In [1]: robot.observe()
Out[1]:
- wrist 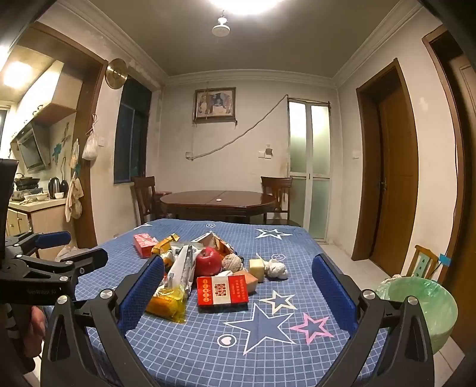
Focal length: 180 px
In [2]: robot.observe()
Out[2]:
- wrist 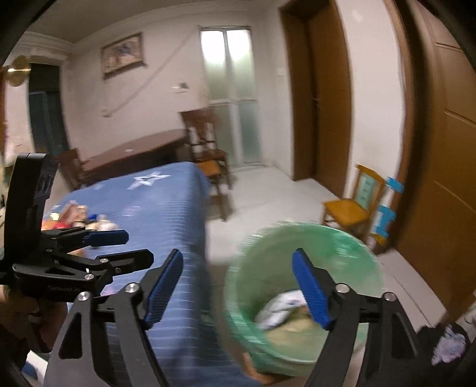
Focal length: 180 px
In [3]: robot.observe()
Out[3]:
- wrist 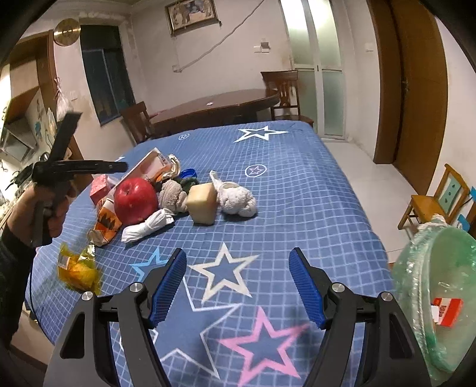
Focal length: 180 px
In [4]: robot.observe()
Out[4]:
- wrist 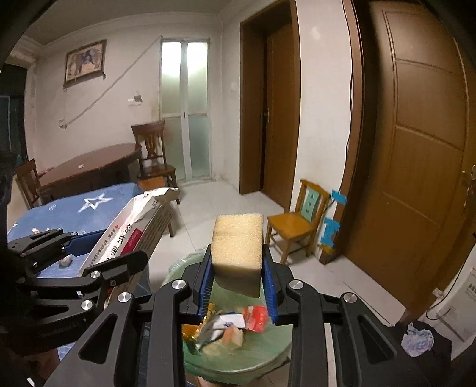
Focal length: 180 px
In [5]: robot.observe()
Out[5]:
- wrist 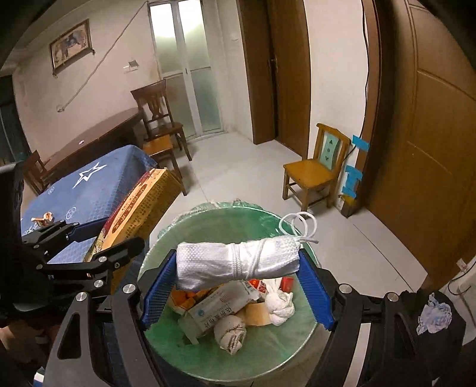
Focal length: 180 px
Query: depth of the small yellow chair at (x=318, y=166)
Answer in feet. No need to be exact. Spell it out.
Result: four feet
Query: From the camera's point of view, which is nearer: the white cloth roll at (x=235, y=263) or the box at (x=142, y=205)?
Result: the white cloth roll
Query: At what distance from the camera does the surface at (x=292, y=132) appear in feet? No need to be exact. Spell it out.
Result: six feet
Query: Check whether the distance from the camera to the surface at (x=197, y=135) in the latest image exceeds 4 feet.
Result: yes
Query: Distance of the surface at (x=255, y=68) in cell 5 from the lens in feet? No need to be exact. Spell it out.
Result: five feet
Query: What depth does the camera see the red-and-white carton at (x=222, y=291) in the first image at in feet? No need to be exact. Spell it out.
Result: one foot
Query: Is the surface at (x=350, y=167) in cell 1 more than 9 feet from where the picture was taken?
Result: no
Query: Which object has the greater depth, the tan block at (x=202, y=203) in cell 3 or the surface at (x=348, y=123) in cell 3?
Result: the surface at (x=348, y=123) in cell 3
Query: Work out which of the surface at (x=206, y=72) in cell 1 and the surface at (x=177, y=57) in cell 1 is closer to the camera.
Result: the surface at (x=177, y=57) in cell 1
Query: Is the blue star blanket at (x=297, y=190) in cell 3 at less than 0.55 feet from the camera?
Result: no
